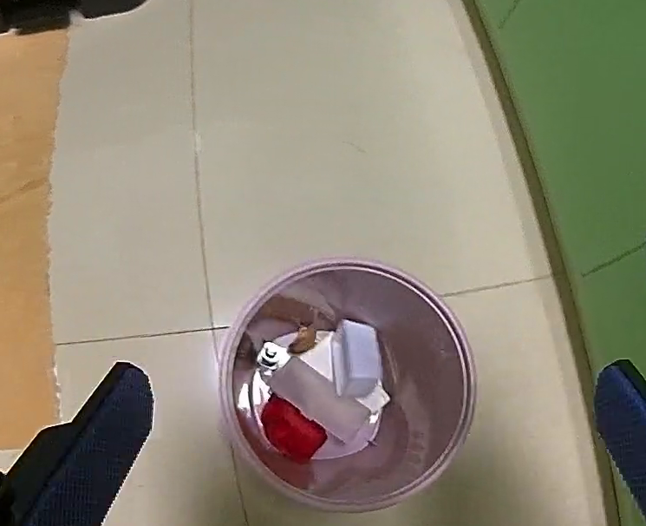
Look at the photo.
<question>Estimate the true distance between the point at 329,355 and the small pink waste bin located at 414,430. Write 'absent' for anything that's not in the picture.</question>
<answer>0.128 m</answer>
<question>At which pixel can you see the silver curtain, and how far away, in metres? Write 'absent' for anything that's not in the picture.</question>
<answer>absent</answer>
